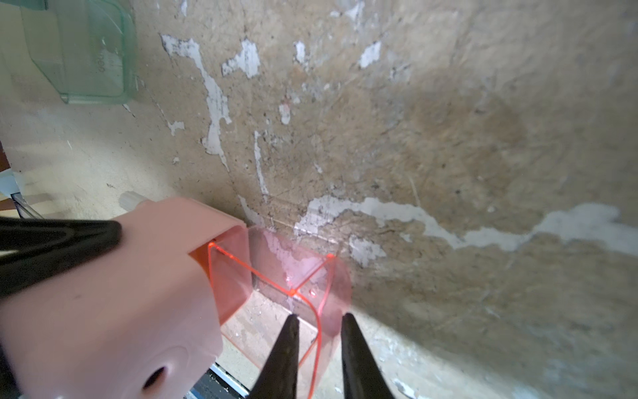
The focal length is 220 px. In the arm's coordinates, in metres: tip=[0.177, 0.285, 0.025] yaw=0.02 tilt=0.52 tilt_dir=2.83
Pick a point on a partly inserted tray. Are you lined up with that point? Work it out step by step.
Partly inserted tray: pixel (326, 293)
Where the gripper would land: (336, 299)
Error right in the picture ≈ -0.006 m
Error up in the picture ≈ 0.001 m
Picture right, in the arm's axes = (cos(yaw), sin(yaw)) = (cos(0.02), sin(0.02)) = (1.000, 0.020)
Picture up, in the arm's axes = (-sin(yaw), cos(yaw)) = (-0.020, 1.000)
Move = error right · picture right + error up · picture up = -0.006 · (1.000, 0.020) + 0.001 · (-0.020, 1.000) = (-0.006, 0.001) m
Target = tip + move = (0.177, 0.285) + (-0.006, 0.001) = (0.171, 0.286) m
Distance to move = √((-0.006)² + 0.001²) = 0.006 m
Lined up (within 0.02 m)? 0.006 < 0.02, so yes
